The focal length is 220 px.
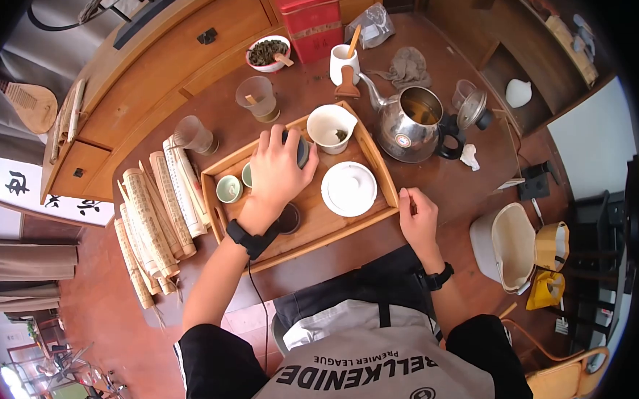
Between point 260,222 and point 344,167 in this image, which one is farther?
point 344,167

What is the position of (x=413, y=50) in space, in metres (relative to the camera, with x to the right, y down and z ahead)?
(0.259, -0.402, 0.462)

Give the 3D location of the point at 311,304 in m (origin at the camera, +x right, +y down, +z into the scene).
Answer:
(-0.018, 0.257, 0.506)

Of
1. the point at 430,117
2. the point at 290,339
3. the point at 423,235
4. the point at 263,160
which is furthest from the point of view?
the point at 290,339

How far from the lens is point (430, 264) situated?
378 mm

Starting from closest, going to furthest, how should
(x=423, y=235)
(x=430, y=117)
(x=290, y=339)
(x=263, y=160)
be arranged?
(x=263, y=160), (x=423, y=235), (x=430, y=117), (x=290, y=339)

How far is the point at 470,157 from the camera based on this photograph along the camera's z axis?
405 millimetres

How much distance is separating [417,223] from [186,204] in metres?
0.495

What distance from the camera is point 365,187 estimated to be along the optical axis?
0.371 m

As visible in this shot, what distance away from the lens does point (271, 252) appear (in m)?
0.440

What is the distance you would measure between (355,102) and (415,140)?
0.174 m

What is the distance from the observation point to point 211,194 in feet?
1.465

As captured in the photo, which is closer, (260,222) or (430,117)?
(260,222)

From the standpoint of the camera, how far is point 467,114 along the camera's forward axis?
0.820ft

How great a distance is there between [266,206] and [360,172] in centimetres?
16.8

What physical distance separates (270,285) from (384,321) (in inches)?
10.21

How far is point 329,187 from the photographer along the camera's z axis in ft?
1.256

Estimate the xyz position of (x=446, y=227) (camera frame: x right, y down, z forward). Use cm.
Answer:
(59.7, 12.4, 92.0)

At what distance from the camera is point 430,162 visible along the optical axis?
17.15 inches

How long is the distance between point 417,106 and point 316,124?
8.54 inches

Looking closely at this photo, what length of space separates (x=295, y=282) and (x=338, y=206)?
189mm

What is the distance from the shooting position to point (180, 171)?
0.465 metres
